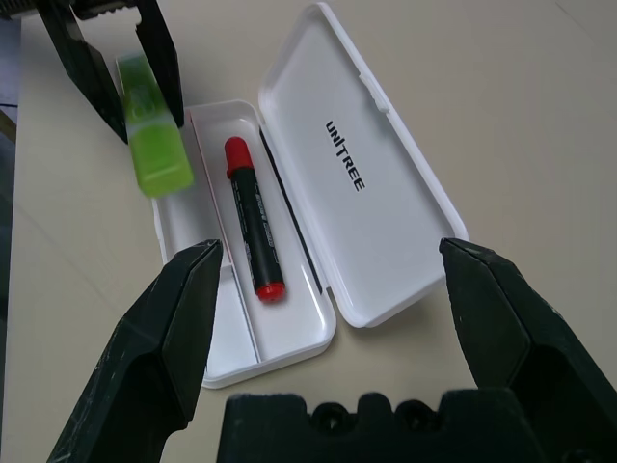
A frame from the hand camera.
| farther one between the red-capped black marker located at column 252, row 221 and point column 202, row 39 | point column 202, row 39 |
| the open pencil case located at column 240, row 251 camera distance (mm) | 232 |
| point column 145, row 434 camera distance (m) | 0.076 |
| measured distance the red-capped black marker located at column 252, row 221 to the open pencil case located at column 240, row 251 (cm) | 2.0 |
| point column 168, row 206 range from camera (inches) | 9.5 |
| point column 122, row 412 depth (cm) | 6.9 |
